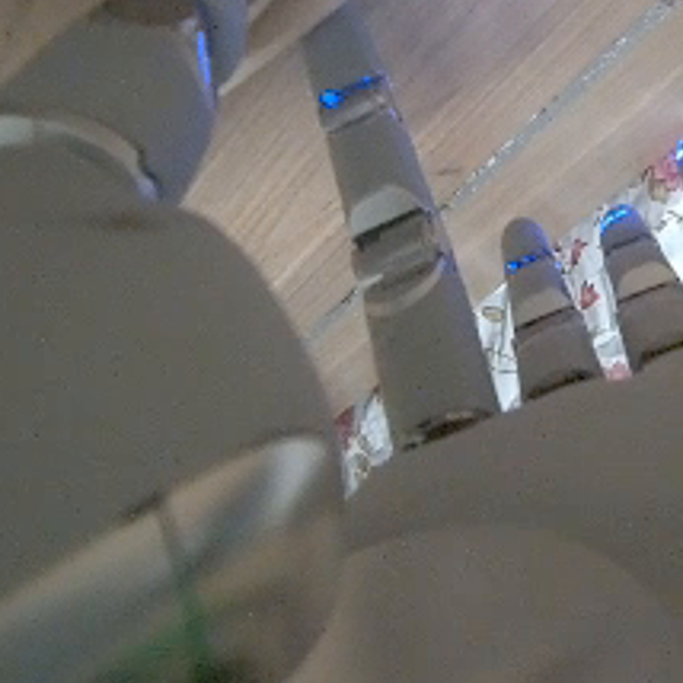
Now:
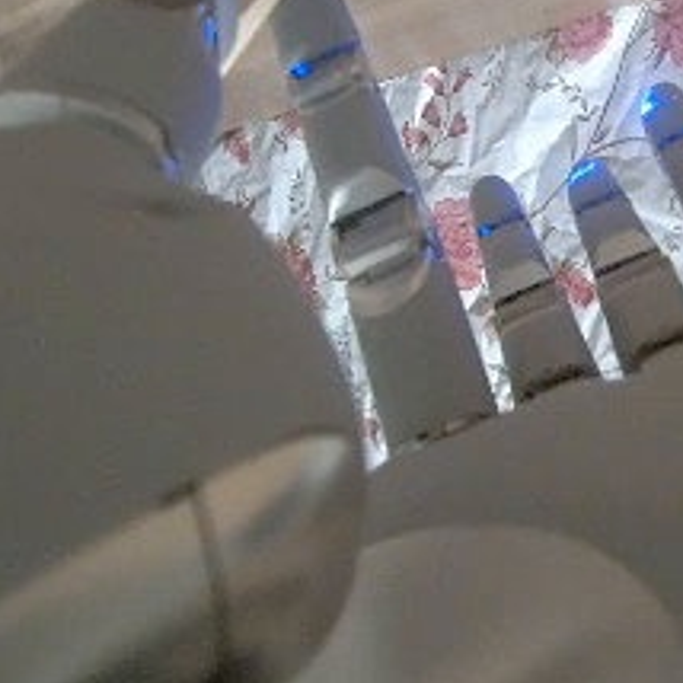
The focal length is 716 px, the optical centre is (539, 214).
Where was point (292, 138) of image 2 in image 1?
hidden
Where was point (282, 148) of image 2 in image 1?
hidden
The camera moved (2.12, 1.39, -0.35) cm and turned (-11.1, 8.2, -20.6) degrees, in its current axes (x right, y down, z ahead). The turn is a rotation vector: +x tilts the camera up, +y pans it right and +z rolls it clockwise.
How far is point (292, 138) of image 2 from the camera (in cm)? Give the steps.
Same point in image 1: hidden, so can't triangulate
Depth by eye ≈ 69.9 cm
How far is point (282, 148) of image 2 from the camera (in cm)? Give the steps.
Same point in image 1: hidden, so can't triangulate
Depth by eye ≈ 70.6 cm
